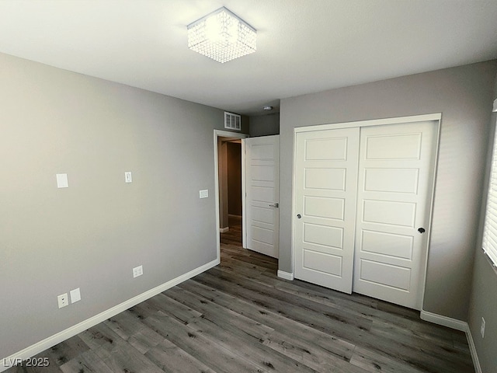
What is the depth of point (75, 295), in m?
2.24
